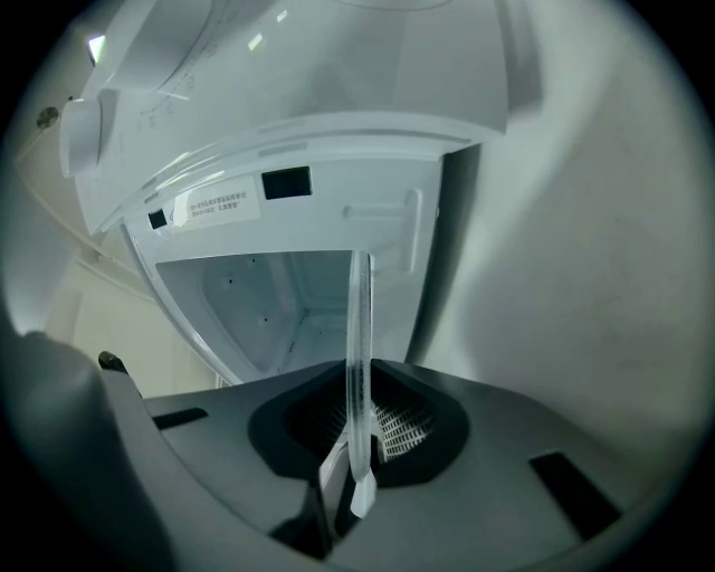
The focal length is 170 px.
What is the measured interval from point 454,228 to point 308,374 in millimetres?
116

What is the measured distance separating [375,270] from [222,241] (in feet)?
0.278

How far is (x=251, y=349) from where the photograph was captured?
231 millimetres

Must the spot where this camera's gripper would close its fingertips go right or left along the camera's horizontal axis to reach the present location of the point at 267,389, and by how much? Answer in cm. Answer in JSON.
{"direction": "left", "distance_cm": 3.6}

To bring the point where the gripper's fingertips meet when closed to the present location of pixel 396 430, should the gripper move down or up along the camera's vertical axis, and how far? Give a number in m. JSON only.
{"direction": "down", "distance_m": 0.032}

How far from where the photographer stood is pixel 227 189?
0.199ft

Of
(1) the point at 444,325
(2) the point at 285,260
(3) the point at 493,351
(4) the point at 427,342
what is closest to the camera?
(3) the point at 493,351

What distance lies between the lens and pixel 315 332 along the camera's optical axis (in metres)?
0.396

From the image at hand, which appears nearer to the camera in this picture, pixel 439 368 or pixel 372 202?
pixel 372 202

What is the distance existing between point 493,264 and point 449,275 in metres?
0.038

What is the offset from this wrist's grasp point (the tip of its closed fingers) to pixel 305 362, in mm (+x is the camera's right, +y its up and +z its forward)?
(-108, -115, 220)

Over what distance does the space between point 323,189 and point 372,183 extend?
2.0 centimetres

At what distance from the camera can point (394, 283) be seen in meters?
0.090

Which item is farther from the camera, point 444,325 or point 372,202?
point 444,325

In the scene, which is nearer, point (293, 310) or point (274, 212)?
point (274, 212)

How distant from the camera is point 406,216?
0.229ft

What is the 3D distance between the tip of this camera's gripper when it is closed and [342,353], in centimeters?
27.3

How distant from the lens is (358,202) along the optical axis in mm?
67

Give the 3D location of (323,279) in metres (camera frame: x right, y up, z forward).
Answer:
(-0.088, 0.007, 0.401)

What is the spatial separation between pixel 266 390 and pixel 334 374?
0.036 meters

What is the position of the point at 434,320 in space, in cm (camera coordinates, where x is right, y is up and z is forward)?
(5.7, -2.9, 12.3)

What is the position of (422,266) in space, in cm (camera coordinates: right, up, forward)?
(3.3, 0.8, 8.4)

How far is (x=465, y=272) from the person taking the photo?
0.271 ft

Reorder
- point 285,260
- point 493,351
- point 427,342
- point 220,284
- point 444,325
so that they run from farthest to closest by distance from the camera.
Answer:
point 285,260 → point 220,284 → point 427,342 → point 444,325 → point 493,351

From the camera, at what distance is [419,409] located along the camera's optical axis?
2.49 inches

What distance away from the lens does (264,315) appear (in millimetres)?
292

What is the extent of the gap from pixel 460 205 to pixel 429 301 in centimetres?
7.5
